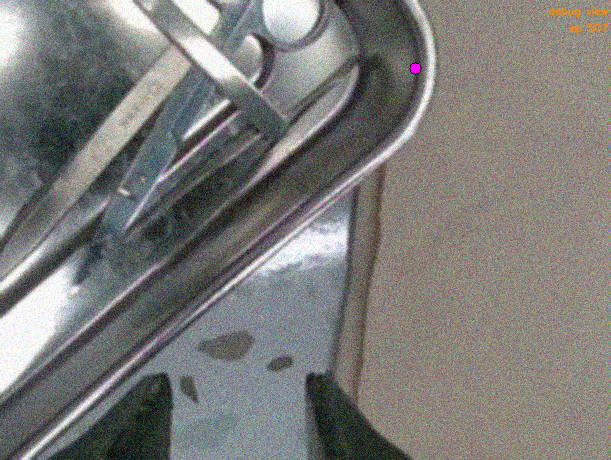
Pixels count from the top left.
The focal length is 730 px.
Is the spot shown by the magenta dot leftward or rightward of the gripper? Right
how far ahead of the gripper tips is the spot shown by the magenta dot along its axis 108 mm
